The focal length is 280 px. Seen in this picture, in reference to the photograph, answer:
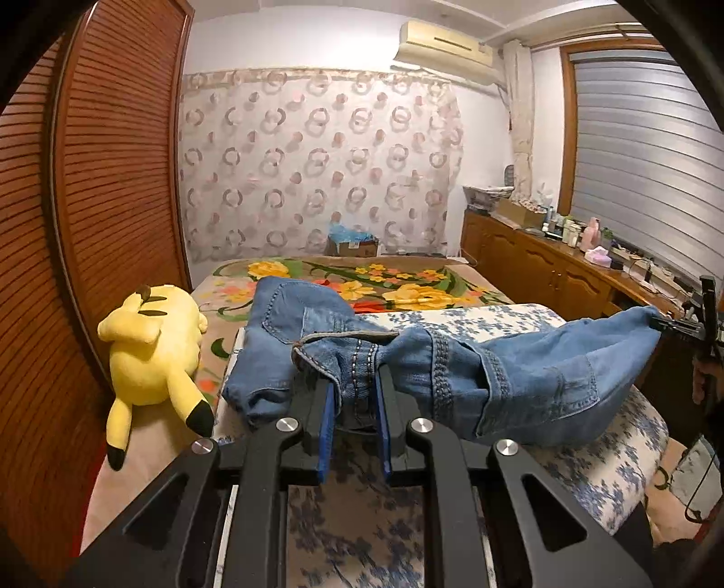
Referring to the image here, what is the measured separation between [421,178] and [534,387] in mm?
2198

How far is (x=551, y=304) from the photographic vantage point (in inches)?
54.52

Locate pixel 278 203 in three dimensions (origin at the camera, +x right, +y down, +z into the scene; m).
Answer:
(-0.563, -0.748, 1.920)

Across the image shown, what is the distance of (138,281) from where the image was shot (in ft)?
2.35

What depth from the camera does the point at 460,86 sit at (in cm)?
168.1

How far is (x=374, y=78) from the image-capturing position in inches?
62.69

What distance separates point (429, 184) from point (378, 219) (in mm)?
508

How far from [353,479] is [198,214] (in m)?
2.16

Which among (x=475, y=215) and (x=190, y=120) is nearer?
(x=190, y=120)

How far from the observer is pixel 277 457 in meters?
0.06

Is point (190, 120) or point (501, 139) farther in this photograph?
point (501, 139)

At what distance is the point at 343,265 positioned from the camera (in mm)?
1452

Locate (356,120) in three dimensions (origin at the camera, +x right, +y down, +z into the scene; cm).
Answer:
(1.1, -136.4, 174.5)

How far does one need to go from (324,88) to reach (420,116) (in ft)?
2.52

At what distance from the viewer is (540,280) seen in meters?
1.47

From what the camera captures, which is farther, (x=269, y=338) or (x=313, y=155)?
(x=313, y=155)

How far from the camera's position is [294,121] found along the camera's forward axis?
166.5 centimetres
